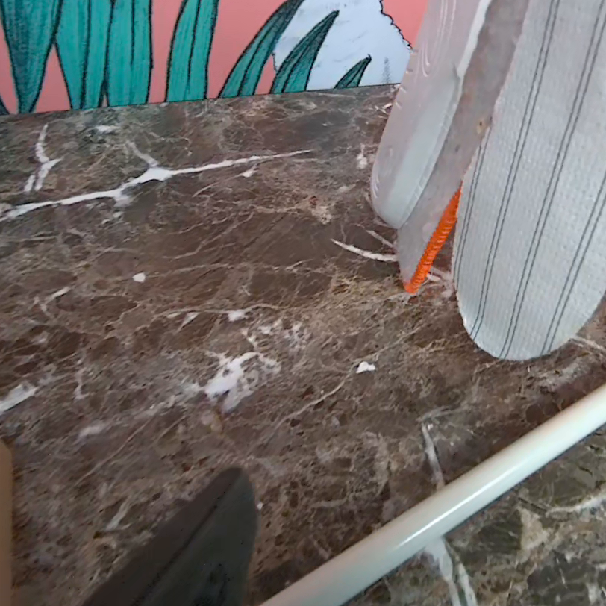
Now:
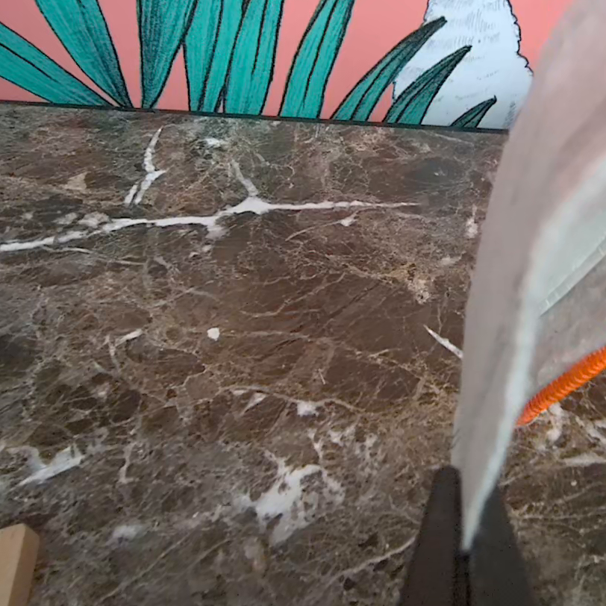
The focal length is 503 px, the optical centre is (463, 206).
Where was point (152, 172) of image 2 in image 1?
[47, 162]
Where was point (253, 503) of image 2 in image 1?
[202, 388]
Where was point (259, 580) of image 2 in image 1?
[218, 436]
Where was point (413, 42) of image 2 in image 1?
[284, 13]
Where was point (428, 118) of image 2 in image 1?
[311, 83]
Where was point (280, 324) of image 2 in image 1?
[201, 259]
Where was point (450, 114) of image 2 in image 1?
[331, 77]
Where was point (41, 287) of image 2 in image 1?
out of view
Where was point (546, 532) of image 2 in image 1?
[448, 356]
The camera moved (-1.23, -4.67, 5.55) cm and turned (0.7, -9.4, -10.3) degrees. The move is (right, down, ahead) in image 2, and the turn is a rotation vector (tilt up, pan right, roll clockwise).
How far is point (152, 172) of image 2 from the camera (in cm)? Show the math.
Match in image 1: (47, 162)
Lens distortion: small
Corrected for the turn = (47, 162) rotated by (-0.7, 9.4, 10.3) degrees = (182, 114)
Parallax in y = 114 - 172 = -58 px
Pixels from centre = 114 - 206 = -92 px
Depth = (focal length · move down - pixels from centre · move ahead) / parallax = (503 · (-4.67) - (-92) · 5.55) / (-58) = (-2349.01 - (-510.6)) / (-58) = -1838.41 / (-58) = 31.7 cm
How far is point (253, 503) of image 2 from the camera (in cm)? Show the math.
Match in image 1: (202, 388)
Lens distortion: small, but non-square pixels can throw off triangulation
Estimated depth ≈ 19.9 cm
